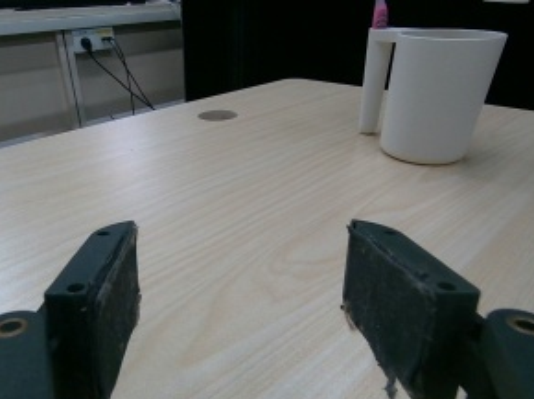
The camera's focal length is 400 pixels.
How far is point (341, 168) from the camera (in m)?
0.332
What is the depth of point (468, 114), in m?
0.307
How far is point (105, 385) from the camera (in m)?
0.072
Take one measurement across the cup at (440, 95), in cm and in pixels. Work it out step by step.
Physical span ≈ 10.4 cm
Edge pixels: (363, 88), (484, 100)
Span in pixels = sqrt((484 - 363)^2 + (100 - 88)^2) = 122 px
